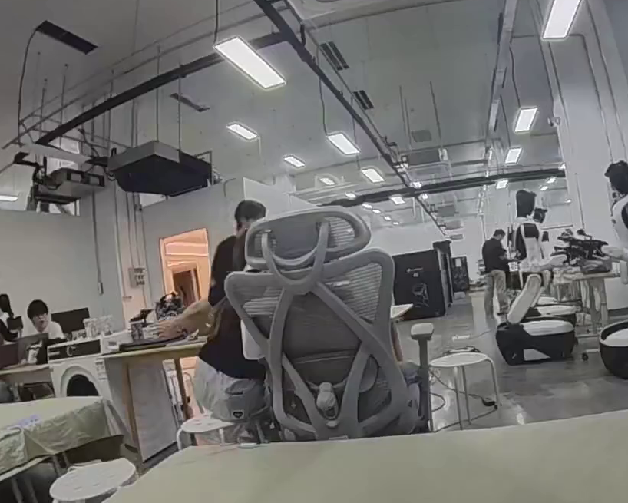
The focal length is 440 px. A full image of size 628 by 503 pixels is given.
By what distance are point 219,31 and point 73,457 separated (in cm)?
478.3

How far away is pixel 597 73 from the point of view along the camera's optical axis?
4924 mm

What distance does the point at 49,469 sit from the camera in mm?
1664

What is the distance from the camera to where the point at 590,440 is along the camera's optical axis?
770mm

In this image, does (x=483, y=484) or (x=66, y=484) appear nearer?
(x=483, y=484)

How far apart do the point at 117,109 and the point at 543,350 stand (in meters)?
7.58

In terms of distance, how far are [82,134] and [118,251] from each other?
210.5 cm

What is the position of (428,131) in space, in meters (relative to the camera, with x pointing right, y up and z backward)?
(2.036, 2.289, -7.858)

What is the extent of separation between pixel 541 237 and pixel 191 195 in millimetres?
5888

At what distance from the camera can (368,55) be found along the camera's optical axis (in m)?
6.92

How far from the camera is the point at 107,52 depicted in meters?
5.91

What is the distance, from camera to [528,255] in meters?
3.40

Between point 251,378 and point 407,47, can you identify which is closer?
point 251,378

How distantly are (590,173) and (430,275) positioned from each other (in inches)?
119.88

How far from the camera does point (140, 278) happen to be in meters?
7.63

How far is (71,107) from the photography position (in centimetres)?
674.5

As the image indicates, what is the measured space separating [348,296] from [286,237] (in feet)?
0.79

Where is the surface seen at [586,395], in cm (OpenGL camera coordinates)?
(166.6, -87.2, -222.4)

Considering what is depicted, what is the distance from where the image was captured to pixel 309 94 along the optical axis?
729.1 cm

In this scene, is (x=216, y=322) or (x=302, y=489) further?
(x=216, y=322)

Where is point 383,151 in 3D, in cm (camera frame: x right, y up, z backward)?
(119.9, 182.6, -778.3)

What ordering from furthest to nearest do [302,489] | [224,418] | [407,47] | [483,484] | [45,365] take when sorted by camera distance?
[407,47] > [45,365] > [224,418] > [302,489] > [483,484]

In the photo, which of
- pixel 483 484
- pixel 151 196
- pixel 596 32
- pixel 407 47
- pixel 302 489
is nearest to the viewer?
pixel 483 484
